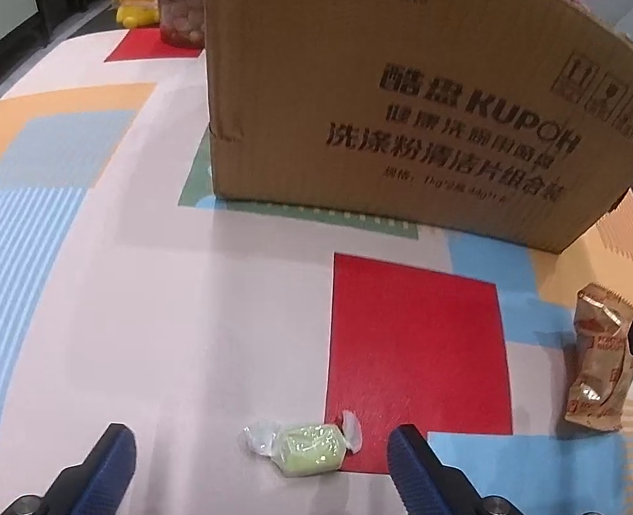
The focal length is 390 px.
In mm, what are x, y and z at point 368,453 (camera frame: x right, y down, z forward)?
(23, 79, 143)

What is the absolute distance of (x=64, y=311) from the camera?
15.4 cm

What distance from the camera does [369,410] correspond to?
0.153 meters

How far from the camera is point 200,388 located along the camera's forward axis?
5.76 inches

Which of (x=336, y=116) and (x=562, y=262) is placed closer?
(x=336, y=116)

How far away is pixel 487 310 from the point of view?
0.196 m

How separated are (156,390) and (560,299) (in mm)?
241

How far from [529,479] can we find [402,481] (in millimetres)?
101

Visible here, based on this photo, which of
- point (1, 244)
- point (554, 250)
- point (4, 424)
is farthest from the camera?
point (554, 250)

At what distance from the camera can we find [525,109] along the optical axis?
0.143 m

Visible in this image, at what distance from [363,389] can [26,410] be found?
152mm

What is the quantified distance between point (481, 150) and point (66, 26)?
2.050 m

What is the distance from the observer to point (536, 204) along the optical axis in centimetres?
19.4

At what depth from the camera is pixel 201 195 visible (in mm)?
207

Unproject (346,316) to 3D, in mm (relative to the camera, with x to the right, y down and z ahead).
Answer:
(14, 27, 178)

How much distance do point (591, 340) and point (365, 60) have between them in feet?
0.563

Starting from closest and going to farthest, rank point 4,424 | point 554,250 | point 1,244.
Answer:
point 4,424 → point 1,244 → point 554,250

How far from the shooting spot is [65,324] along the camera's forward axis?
151mm

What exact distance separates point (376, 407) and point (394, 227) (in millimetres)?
102

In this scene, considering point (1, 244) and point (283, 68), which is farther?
point (1, 244)

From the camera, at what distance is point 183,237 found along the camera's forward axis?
0.189 metres

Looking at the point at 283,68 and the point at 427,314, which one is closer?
the point at 283,68

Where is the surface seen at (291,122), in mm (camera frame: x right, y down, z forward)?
(-9, -59, 160)
